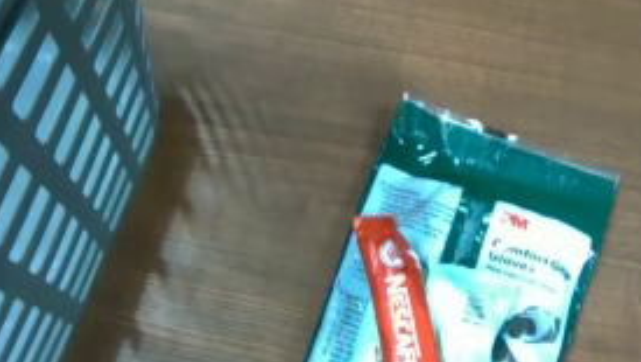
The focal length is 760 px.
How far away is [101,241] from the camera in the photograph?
38.2cm

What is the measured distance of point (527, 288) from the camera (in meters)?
0.409

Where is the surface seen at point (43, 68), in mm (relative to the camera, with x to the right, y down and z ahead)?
(-87, -36, 250)

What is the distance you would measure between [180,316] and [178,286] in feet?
0.054

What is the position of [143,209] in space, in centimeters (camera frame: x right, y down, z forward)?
(-9.8, 1.5, 44.6)

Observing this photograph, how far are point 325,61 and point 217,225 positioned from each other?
0.119 m

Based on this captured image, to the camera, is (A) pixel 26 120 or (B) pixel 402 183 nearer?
(A) pixel 26 120

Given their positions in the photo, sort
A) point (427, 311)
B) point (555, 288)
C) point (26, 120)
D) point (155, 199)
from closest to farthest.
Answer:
1. point (26, 120)
2. point (427, 311)
3. point (555, 288)
4. point (155, 199)

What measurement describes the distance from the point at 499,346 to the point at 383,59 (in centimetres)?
18.7

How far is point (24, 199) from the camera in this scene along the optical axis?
10.61 inches

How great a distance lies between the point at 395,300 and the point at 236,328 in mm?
97

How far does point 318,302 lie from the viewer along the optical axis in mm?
429

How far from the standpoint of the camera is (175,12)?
0.483 meters

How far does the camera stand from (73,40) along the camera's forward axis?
26.4 centimetres

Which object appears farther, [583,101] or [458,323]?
[583,101]

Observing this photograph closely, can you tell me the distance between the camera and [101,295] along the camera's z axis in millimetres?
432

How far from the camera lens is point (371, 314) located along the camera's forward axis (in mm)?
393

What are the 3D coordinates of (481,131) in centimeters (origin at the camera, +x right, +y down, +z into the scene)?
(9.7, -3.0, 44.8)

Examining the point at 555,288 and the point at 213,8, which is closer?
the point at 555,288

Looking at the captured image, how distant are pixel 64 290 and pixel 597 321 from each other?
278 millimetres

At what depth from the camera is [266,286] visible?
17.00 inches

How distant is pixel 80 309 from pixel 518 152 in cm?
25.1

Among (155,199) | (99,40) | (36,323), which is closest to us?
(99,40)
